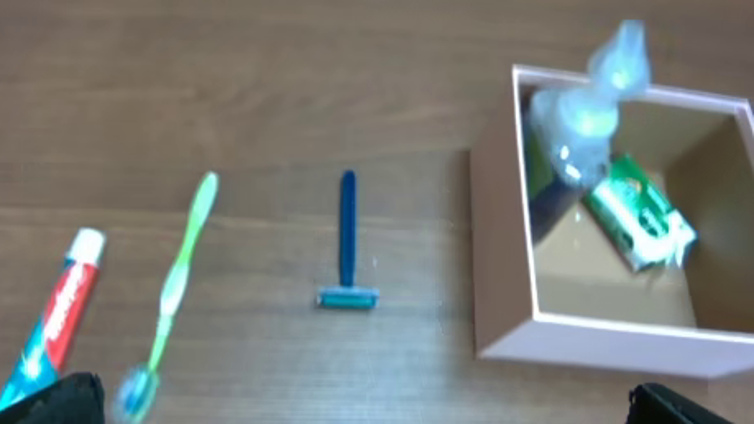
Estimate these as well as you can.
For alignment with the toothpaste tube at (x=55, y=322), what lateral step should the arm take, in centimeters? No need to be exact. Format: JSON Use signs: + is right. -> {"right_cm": -20}
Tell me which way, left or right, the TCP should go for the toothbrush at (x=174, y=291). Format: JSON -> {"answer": "left"}
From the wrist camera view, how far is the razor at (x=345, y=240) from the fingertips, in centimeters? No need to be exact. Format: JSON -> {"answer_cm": 32}
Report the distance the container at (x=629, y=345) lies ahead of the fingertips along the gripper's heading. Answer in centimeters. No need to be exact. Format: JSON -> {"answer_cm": 19}
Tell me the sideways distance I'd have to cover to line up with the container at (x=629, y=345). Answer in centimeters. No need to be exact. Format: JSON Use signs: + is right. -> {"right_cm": 16}
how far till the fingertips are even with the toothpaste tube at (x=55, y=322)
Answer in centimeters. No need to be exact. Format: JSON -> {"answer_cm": 20}
